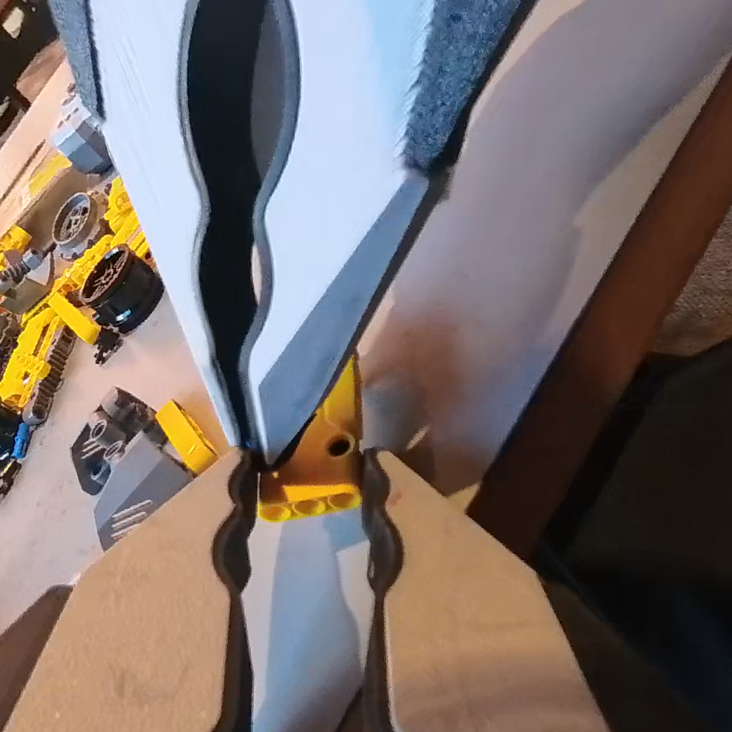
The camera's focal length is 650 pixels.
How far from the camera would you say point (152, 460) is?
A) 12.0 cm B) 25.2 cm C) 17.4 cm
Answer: C
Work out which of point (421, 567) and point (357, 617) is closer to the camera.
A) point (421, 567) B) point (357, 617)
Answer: A
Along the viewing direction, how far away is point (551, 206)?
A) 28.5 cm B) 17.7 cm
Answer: B
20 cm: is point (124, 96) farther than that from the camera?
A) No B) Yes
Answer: A
